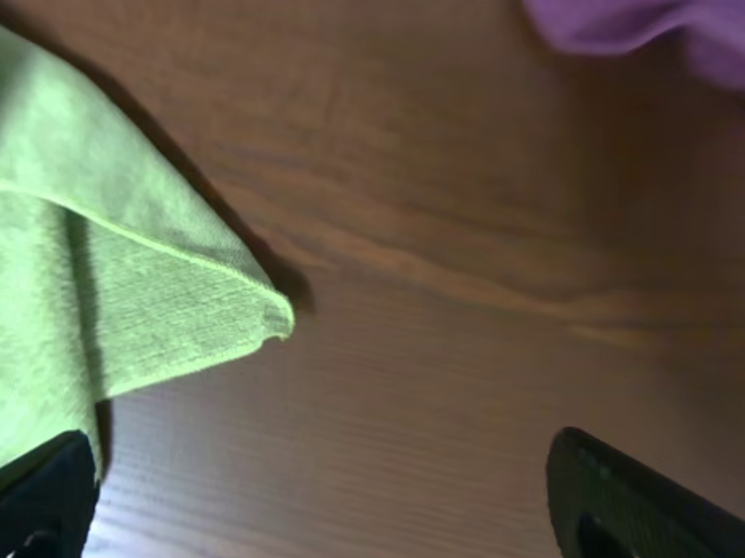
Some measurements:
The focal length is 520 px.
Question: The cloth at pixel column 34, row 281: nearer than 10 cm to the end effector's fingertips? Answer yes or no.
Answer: No.

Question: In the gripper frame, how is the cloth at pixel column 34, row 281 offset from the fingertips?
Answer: 14.9 cm to the left, 4.5 cm down, 17.7 cm forward.

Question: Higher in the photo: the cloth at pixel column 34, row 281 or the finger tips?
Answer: The cloth at pixel column 34, row 281.

